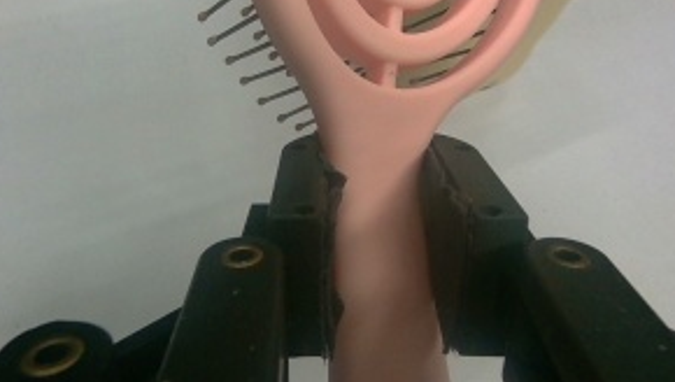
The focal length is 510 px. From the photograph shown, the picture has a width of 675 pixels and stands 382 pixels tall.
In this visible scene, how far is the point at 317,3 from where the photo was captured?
8.1cm

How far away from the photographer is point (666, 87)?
30.8 centimetres

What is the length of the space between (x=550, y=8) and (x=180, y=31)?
18.0cm

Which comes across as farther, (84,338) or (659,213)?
(659,213)

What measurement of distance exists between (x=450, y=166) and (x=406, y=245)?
0.054ft

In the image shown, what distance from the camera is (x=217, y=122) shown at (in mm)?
234

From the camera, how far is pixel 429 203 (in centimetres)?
9.2

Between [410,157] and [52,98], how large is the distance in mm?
196

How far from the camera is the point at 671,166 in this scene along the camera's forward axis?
10.88 inches

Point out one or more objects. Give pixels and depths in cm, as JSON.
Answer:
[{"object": "hairbrush", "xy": [394, 33], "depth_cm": 8.4}]

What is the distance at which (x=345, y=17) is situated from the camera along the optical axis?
81 millimetres

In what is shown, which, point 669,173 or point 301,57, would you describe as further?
point 669,173

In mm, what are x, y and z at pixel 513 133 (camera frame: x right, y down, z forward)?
(92, -30, 266)

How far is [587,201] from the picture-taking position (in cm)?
25.3

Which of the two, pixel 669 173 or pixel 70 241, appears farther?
pixel 669 173

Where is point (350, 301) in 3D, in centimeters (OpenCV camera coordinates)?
(0.2, 1.9, 8.8)

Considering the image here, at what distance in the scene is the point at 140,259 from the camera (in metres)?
0.198

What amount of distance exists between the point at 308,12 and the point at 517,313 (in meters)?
0.055
